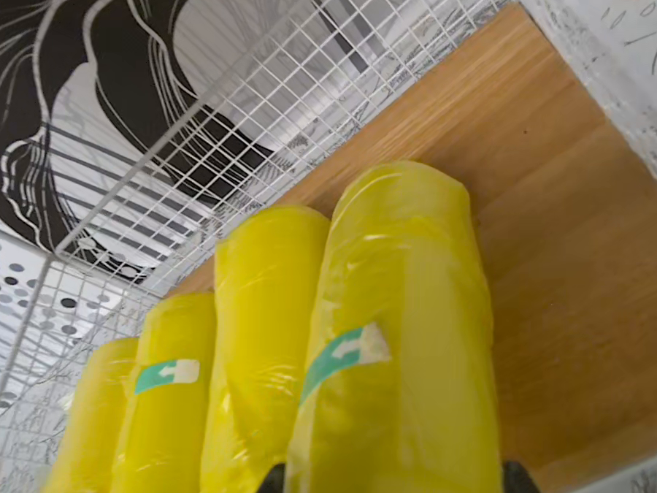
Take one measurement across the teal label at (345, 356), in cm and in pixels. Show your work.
True span: about 1.9 cm
Edges: (304, 381), (382, 336)
Span in pixels = sqrt((382 - 304)^2 + (381 - 336)^2) = 90 px
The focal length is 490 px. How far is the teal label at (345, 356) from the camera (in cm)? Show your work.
Depth = focal length * true span / span in pixels = 490 * 1.9 / 90 = 10.3 cm
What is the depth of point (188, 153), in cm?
38.1
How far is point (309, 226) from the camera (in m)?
0.208
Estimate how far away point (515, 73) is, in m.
0.215
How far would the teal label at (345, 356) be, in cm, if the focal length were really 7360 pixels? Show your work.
Depth = focal length * true span / span in pixels = 7360 * 1.9 / 90 = 155.4 cm
